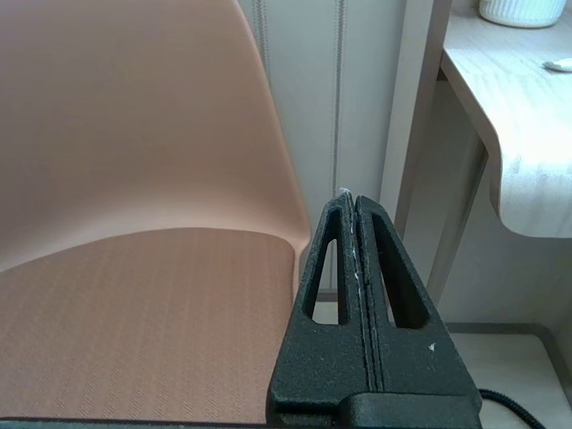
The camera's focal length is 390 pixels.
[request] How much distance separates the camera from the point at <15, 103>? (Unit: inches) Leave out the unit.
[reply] 18.9
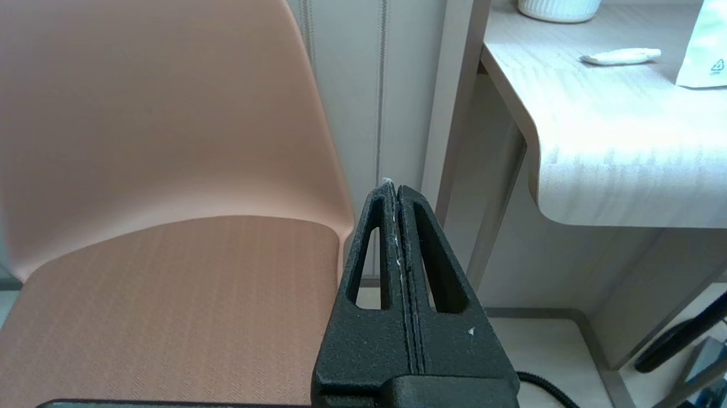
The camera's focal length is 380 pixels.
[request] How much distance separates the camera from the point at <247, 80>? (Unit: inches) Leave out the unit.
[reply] 19.2
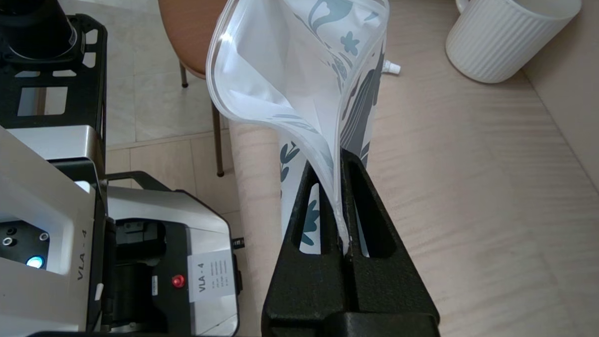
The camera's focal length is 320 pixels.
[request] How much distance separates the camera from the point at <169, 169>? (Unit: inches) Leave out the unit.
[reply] 44.7
